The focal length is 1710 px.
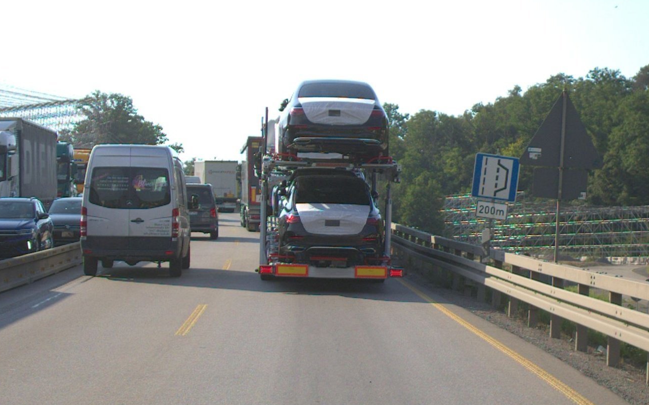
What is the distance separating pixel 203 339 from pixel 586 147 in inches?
272

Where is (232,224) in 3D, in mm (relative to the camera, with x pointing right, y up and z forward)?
(-3230, -788, 60004)

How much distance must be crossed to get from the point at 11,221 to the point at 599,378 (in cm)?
2552

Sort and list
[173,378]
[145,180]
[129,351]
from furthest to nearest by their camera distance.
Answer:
1. [145,180]
2. [129,351]
3. [173,378]

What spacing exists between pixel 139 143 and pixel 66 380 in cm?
1844

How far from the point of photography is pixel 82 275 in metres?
33.2

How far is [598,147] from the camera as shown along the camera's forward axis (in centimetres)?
2350

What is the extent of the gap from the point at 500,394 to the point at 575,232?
9269 millimetres

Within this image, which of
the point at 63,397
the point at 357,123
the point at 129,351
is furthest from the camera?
the point at 357,123

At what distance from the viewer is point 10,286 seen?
88.9 feet

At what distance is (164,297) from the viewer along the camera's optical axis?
27.5 metres

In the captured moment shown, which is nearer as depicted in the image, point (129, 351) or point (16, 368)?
point (16, 368)

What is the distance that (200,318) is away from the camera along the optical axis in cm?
2282

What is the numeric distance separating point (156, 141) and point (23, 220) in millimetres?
7375

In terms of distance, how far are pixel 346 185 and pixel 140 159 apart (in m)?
4.55

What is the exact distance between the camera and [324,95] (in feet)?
96.8

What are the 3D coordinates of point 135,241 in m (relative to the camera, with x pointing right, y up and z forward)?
(-3.58, -0.73, 32.48)

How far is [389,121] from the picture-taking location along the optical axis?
95.8ft

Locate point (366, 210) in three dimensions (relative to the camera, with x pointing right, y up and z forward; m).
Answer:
(0.73, -0.13, 29.38)

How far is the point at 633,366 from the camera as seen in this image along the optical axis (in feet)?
57.3

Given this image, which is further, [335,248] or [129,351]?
[335,248]

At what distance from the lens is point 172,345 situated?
18.6 meters
